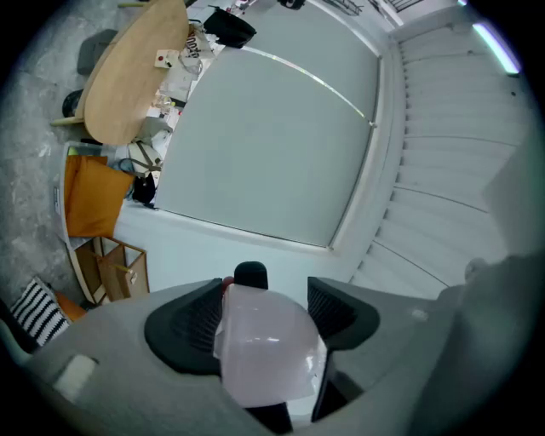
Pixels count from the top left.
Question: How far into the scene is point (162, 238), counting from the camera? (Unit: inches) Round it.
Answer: approx. 33 inches

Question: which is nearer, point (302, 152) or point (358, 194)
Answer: point (302, 152)

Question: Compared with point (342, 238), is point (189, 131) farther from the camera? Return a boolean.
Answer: false

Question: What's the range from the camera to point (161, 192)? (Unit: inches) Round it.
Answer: approx. 35 inches

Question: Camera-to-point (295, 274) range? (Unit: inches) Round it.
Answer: approx. 52 inches

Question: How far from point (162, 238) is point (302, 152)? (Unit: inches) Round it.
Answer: approx. 58 inches

